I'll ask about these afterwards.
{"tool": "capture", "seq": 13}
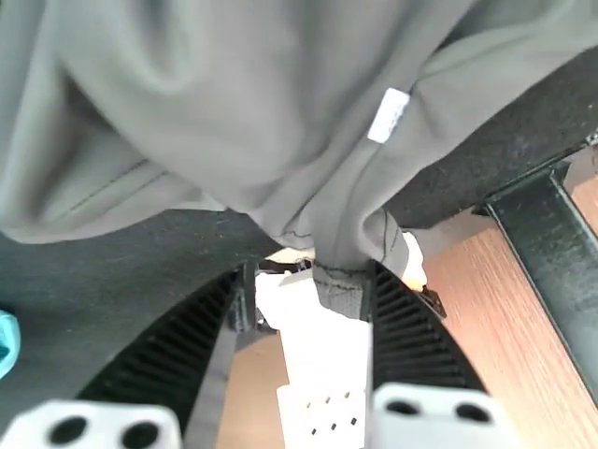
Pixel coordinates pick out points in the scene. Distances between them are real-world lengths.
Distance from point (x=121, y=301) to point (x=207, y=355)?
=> ~146 millimetres
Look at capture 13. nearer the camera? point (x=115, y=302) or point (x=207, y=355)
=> point (x=207, y=355)
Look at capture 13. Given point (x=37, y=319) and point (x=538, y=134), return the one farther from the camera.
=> point (x=37, y=319)
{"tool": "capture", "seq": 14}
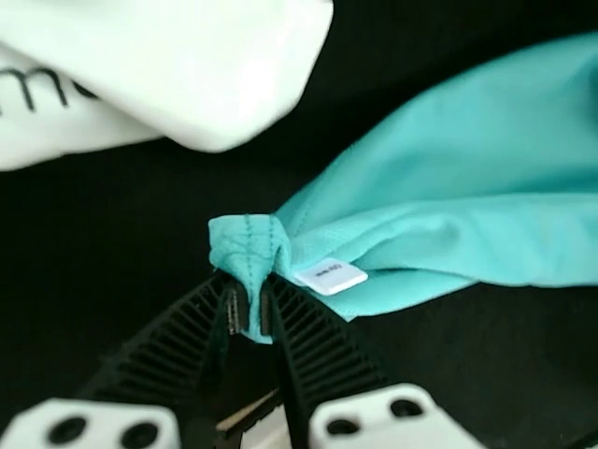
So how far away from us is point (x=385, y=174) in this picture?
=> ~162 millimetres
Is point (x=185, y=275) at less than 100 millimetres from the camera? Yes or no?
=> no
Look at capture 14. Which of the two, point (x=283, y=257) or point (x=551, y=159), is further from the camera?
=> point (x=551, y=159)
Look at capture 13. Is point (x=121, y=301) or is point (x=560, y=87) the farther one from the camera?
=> point (x=121, y=301)
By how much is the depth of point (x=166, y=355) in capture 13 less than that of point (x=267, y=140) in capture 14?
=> 81 millimetres
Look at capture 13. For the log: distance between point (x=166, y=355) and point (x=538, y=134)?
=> ~176 millimetres
